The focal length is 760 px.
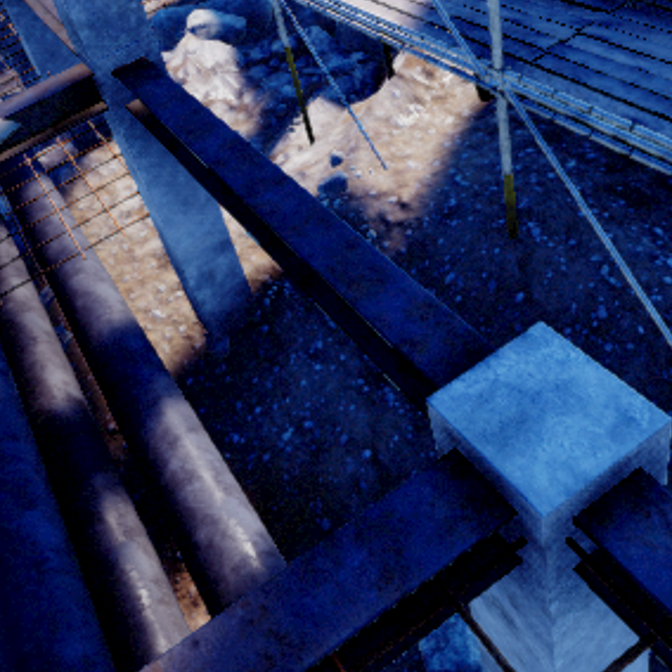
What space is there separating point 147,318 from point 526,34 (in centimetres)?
537

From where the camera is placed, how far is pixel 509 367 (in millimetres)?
3223

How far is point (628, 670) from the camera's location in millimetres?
4445

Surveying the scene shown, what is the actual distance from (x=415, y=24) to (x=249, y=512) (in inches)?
185

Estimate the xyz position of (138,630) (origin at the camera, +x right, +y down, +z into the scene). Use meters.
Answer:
(-1.46, 2.05, 5.84)

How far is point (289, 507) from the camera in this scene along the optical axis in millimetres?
7714

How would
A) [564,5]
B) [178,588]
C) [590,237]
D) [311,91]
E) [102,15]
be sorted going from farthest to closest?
[311,91] → [178,588] → [590,237] → [564,5] → [102,15]

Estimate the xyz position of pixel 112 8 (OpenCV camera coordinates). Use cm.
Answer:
(-184, -271, 570)

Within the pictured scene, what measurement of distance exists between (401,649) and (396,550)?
1.34 ft

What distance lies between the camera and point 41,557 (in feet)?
18.4

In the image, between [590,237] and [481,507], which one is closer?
[481,507]

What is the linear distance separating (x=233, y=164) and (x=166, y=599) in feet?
11.2

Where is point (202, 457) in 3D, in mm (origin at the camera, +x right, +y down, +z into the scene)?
(-1178, 985, 6729)

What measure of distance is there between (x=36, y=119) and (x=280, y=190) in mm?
3035

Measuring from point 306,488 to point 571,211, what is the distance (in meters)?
3.67

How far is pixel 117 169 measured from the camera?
37.0ft

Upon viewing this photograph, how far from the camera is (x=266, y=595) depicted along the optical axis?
2.97 metres

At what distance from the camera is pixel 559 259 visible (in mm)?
7362

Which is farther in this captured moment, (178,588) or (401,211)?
(401,211)

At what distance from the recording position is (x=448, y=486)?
3.12 meters

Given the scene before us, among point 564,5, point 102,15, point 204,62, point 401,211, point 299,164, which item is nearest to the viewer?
point 102,15

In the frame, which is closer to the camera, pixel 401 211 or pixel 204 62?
pixel 401 211

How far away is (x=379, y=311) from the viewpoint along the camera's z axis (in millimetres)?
3737
